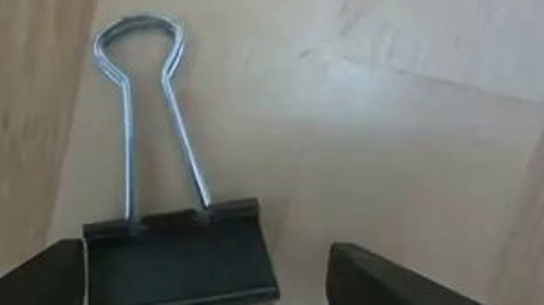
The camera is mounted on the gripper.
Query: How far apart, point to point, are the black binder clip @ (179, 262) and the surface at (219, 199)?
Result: 1.4cm
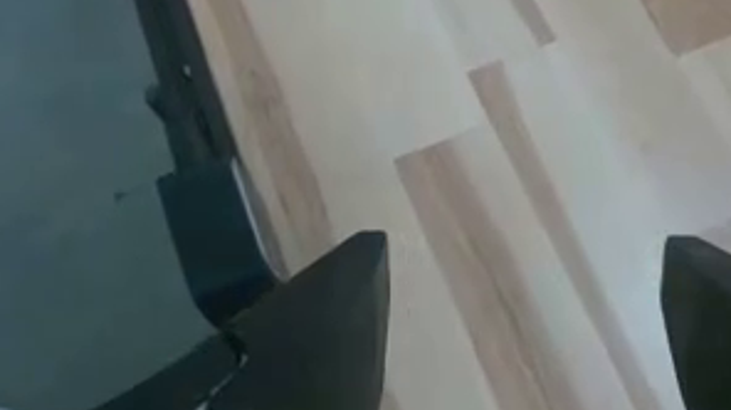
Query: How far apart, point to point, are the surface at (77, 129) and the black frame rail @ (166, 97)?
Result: 99.9cm
